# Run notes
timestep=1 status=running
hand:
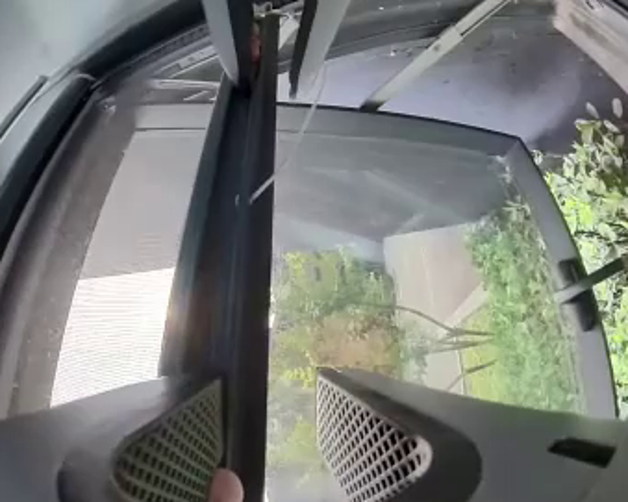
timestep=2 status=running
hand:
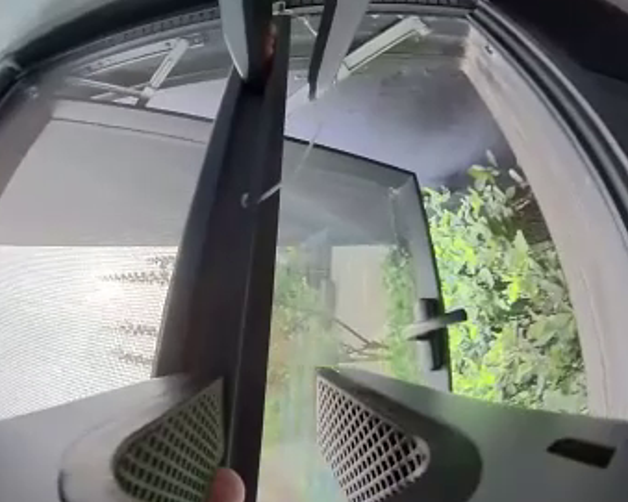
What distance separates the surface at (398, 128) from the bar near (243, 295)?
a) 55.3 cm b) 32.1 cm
a

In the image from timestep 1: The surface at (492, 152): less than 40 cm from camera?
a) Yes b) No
b

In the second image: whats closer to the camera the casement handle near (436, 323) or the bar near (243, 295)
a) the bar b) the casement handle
a

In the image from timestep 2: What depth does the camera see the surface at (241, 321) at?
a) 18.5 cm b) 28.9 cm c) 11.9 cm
c

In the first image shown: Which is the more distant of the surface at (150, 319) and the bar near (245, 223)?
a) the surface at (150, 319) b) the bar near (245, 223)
a

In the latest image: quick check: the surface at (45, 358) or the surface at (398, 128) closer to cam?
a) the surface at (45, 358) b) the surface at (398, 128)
a

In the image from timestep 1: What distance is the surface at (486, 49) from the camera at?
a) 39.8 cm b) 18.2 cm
a

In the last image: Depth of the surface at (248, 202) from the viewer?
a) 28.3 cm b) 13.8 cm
b

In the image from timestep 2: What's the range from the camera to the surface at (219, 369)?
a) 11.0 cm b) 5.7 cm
a

